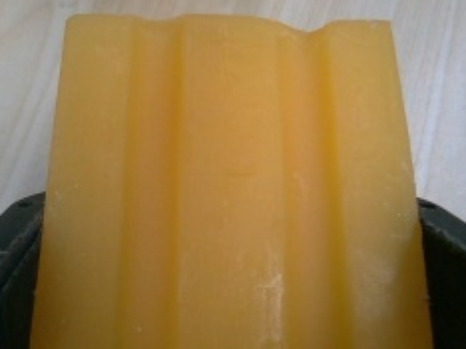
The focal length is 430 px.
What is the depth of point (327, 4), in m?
0.170
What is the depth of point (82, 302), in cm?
7.4
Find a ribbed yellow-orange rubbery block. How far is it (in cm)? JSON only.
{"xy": [232, 304], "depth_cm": 7.3}
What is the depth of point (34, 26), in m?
0.172
